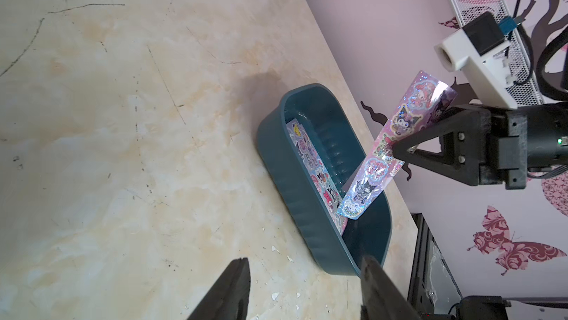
can u tell if the dark teal storage box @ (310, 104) is left or right of gripper
Return JSON.
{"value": "right"}
How far in front of the tool tip does the dark teal storage box sit along the tool axis, ignoring sideways offset, in mm? No need to be exact. Return JSON.
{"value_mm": 303}
